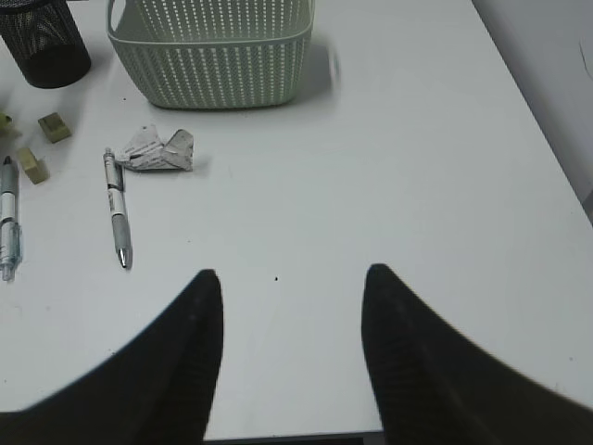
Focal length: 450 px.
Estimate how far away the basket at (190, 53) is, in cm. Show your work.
Physical size: about 18.4 cm
Opposite edges: (118, 54), (306, 54)
Size in the image = 306 - 118 = 188 px
Distance from the camera = focal length * physical size / size in the image = 450 * 18.4 / 188 = 44.0 cm
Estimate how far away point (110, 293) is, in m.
0.37
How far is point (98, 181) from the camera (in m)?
0.44
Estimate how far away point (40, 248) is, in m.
0.40
